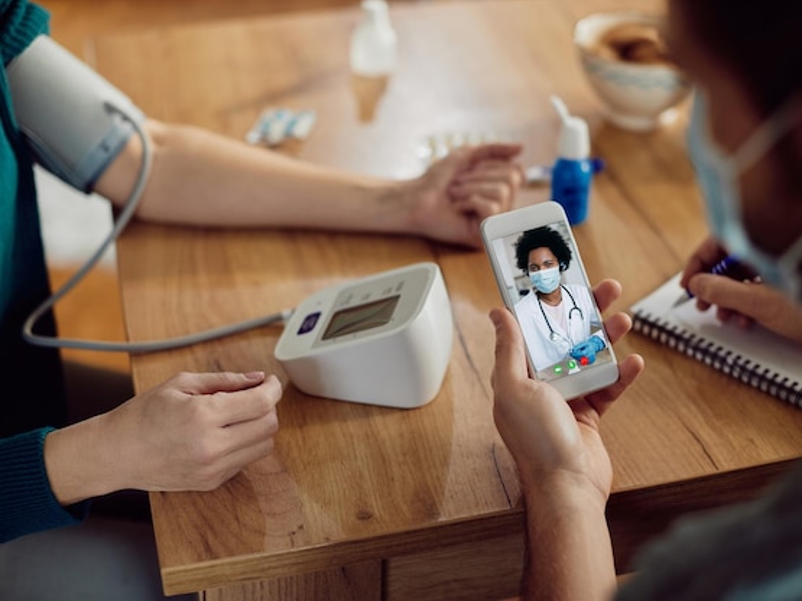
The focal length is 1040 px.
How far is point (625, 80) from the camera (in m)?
1.380
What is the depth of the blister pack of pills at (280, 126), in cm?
138.6
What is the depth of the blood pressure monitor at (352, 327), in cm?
98.2
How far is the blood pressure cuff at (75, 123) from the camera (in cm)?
120.7
